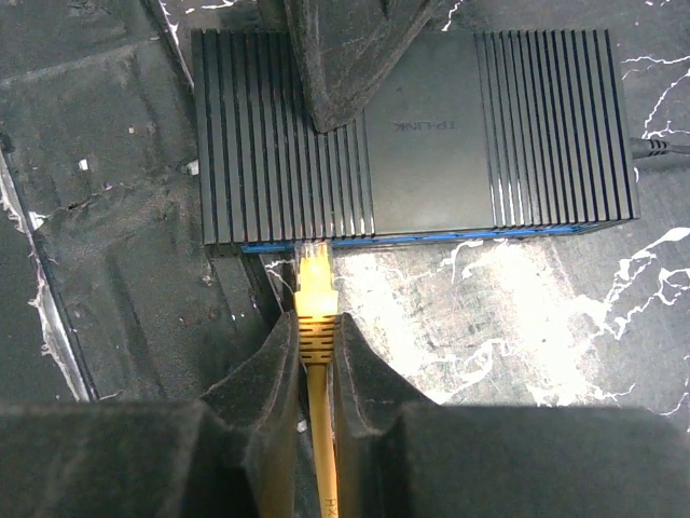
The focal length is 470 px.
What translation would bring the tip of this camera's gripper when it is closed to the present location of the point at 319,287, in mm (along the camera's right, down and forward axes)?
(7, -10, -4)

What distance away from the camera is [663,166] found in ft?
0.627

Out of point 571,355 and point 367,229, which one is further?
point 571,355

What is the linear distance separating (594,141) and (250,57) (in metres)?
0.115

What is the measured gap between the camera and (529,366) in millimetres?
172

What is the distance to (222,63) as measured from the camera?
146mm

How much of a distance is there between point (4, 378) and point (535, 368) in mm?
179

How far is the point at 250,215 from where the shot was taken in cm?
14.2

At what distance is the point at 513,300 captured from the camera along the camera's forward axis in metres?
0.174

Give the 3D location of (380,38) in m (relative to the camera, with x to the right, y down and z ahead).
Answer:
(0.009, -0.057, 0.122)

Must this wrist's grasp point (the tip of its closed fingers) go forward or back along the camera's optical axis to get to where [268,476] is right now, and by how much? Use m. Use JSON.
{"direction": "back", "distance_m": 0.098}

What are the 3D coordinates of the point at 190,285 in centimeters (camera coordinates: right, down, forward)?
(-5.3, 0.9, 15.7)

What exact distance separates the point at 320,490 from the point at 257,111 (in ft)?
0.403

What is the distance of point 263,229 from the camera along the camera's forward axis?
0.142 m

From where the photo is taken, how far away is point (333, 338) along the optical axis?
0.129 meters

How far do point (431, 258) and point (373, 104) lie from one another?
0.058 meters

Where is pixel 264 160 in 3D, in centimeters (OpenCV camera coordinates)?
(-2.5, -3.1, 14.5)

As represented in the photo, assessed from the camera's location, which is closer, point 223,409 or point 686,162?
point 223,409

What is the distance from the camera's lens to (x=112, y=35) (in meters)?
0.161

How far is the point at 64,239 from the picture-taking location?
0.493 ft

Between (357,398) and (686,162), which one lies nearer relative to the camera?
(357,398)

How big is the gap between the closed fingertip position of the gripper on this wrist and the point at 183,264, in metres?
0.044

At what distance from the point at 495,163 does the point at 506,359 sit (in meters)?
0.070

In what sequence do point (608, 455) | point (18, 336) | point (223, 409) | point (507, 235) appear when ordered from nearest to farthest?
point (608, 455), point (223, 409), point (18, 336), point (507, 235)

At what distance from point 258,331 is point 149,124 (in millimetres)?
82

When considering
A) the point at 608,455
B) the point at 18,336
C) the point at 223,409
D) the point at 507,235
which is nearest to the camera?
the point at 608,455

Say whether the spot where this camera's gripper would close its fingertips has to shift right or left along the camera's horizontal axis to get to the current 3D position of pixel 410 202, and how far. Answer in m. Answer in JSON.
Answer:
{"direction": "right", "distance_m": 0.035}
